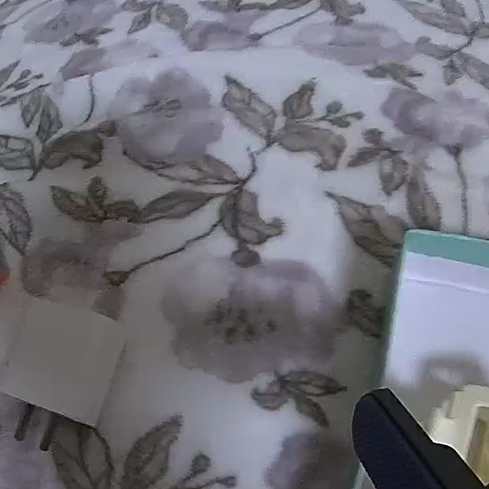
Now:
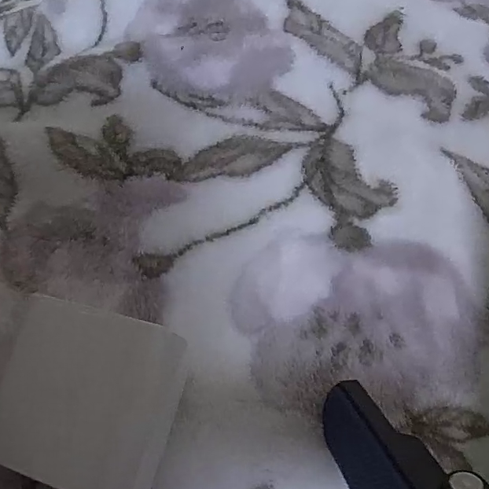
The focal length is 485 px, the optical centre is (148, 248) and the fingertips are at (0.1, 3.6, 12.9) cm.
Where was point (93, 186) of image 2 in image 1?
[80, 227]
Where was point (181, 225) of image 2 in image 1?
[136, 252]
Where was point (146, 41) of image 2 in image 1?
[120, 119]
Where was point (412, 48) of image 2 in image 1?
[321, 110]
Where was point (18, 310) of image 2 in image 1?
[31, 307]
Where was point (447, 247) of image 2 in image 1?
[317, 262]
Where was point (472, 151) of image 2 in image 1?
[352, 191]
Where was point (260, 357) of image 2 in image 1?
[178, 336]
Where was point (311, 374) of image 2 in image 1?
[210, 346]
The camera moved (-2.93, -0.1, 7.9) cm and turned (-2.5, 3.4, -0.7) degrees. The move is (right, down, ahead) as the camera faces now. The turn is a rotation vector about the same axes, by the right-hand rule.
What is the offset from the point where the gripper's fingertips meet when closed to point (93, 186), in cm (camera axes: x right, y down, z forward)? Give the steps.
In image 1: (80, 227)
Lens distortion: small
With the camera's turn undone = (80, 227) rotated by (2.5, -3.4, 0.7) degrees = (51, 204)
Disparity in x = 51 − 93 = -42 px
Pixels from centre = 51 − 148 = -97 px
Depth = (focal length × move right − pixels from centre × move ahead) ÷ disparity = (485 × (-2.93) − (-97) × 7.9) ÷ (-42) = (-1421.05 − (-766.3)) ÷ (-42) = -654.75 ÷ (-42) = 15.6 cm
Right of the camera = (x − centre x) × depth ÷ focal length = (93 − 148) × 15.6 ÷ 485 = -1.8 cm
Down from the camera = (y − centre y) × depth ÷ focal length = (186 − 248) × 15.6 ÷ 485 = -2.0 cm
From the fingertips = (right, down, depth) − fingertips = (-1.8, -2.0, 15.6) − (0.1, 3.6, 12.9) = (-1.9, -5.6, 2.7) cm
Is that point where the fingertips would close? no
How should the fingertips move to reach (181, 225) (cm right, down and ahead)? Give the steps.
In image 1: (136, 252)
Lens distortion: small
With the camera's turn undone = (136, 252) rotated by (2.5, -3.4, 0.7) degrees = (107, 230)
Disparity in x = 107 − 181 = -74 px
Pixels from centre = 107 − 148 = -41 px
Depth = (focal length × move right − pixels from centre × move ahead) ÷ disparity = (485 × (-2.93) − (-41) × 7.9) ÷ (-74) = (-1421.05 − (-323.9)) ÷ (-74) = -1097.15 ÷ (-74) = 14.8 cm
Right of the camera = (x − centre x) × depth ÷ focal length = (181 − 148) × 14.8 ÷ 485 = 1.0 cm
Down from the camera = (y − centre y) × depth ÷ focal length = (225 − 248) × 14.8 ÷ 485 = -0.7 cm
From the fingertips = (right, down, depth) − fingertips = (1.0, -0.7, 14.8) − (0.1, 3.6, 12.9) = (0.9, -4.3, 1.9) cm
Is that point where the fingertips would close? no
